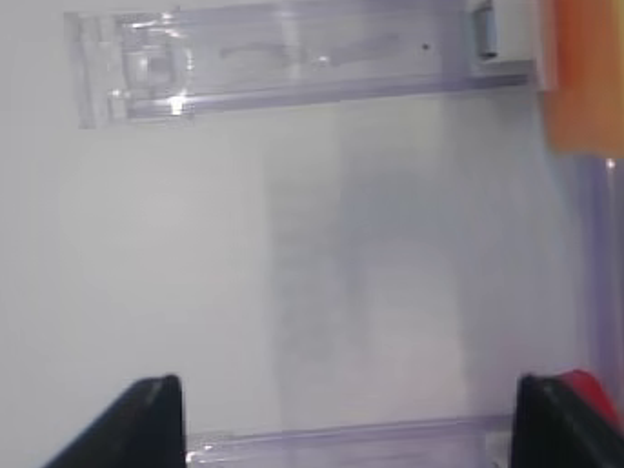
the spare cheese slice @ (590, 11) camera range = 0.231 m
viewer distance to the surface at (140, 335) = 0.320 m
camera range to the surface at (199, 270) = 0.317 m
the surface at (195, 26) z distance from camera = 0.304 m
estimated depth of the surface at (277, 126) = 0.309 m
